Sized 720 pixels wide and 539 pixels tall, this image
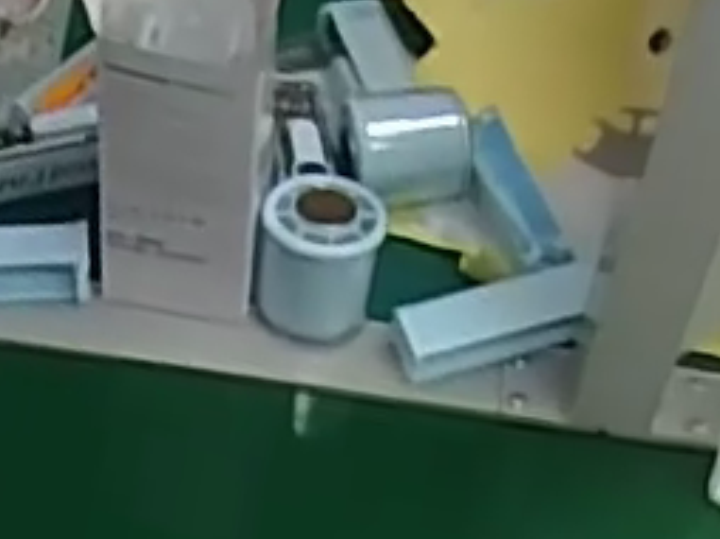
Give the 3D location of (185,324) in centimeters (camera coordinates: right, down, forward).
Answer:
(-8.4, 2.7, 76.2)

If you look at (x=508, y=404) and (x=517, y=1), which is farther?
(x=517, y=1)

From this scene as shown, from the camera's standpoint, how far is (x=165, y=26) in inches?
25.26

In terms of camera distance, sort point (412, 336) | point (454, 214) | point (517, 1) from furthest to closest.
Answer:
point (517, 1), point (454, 214), point (412, 336)

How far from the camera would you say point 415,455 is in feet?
2.739

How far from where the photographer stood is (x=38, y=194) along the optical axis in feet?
2.559

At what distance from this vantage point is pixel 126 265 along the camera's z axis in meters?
0.738

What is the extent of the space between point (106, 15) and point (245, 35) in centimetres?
5.8

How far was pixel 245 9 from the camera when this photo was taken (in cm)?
63.7

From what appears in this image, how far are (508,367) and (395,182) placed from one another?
0.107 m

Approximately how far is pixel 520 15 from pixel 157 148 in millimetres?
294

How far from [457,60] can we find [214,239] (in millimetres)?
223

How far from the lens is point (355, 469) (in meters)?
0.829

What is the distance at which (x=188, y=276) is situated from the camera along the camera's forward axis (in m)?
0.738

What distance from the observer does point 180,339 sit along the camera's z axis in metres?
0.767

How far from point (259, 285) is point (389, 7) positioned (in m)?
0.241

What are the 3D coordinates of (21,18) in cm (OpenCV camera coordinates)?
(-18.3, -13.6, 84.9)

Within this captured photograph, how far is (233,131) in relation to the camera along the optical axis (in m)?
0.662

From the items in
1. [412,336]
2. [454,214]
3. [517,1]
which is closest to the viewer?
[412,336]

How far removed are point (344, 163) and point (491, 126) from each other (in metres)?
0.080

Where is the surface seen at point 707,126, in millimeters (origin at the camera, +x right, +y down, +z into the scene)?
(130, -54, 596)

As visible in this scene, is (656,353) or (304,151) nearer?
(656,353)
